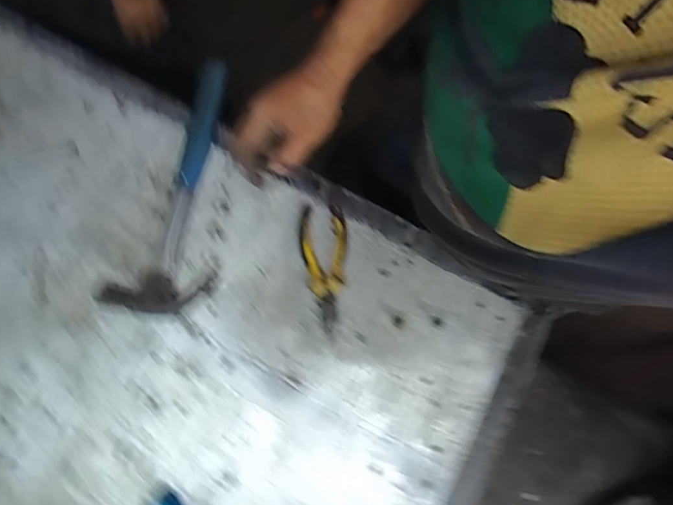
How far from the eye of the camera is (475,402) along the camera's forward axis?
527 millimetres

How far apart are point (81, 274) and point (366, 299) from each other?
0.340m

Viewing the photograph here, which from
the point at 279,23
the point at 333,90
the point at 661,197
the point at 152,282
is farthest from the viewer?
the point at 279,23

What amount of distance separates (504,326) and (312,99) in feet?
1.114

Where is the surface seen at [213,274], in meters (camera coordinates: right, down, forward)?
(-0.149, 0.027, 0.556)

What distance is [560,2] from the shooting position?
0.227 metres

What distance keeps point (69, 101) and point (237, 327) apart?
38.0 cm

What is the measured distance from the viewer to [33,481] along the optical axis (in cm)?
48.4

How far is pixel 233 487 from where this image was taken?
1.620 feet

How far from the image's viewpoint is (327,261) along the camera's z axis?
1.820ft

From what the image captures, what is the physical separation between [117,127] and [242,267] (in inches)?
10.04

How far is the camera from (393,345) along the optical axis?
540 mm

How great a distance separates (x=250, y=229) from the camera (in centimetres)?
57.1

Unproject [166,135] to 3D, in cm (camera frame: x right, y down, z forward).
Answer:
(-22.3, -15.2, 60.1)

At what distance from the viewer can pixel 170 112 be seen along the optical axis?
61.0 cm

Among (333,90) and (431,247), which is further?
(431,247)

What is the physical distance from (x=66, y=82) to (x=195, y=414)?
47.1cm

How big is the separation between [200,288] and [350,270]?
0.180 metres

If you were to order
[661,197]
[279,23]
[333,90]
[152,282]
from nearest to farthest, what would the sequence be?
[661,197] → [333,90] → [152,282] → [279,23]

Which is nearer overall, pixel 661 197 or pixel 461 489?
pixel 661 197

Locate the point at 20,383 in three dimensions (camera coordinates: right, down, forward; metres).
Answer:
(-0.355, 0.148, 0.508)

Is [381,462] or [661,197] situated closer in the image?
[661,197]

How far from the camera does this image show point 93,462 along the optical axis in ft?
1.623
